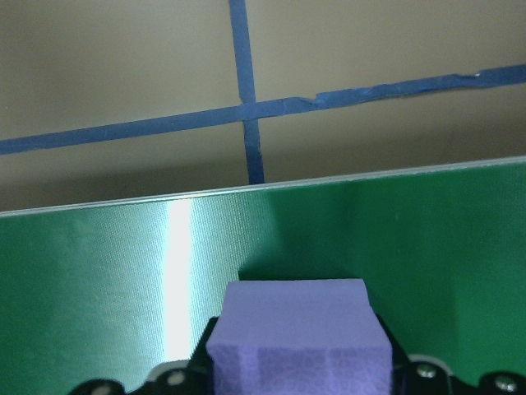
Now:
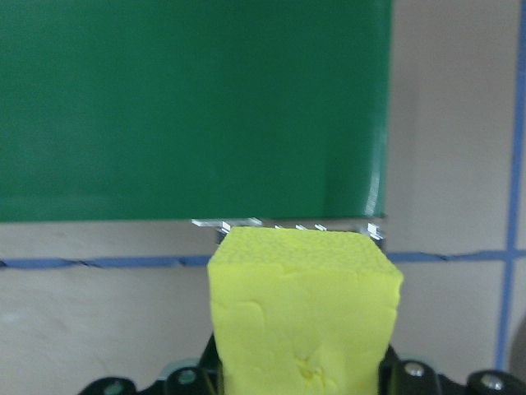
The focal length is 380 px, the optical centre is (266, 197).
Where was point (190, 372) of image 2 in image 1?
on the gripper
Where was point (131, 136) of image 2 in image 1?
out of view
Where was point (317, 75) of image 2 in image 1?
out of view
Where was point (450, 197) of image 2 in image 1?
out of view
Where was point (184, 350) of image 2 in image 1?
out of view
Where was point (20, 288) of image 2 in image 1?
out of view
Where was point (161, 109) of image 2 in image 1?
out of view
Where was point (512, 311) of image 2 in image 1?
out of view
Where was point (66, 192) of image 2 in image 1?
out of view
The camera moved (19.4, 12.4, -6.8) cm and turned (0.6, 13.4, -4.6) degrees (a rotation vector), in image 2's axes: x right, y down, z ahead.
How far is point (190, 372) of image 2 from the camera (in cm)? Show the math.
Match in image 1: it moves with the camera, so can't triangulate
Depth by eye ≈ 11.2 cm
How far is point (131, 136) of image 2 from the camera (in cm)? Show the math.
Match in image 1: out of view, so can't triangulate
Depth by eye ≈ 25.1 cm
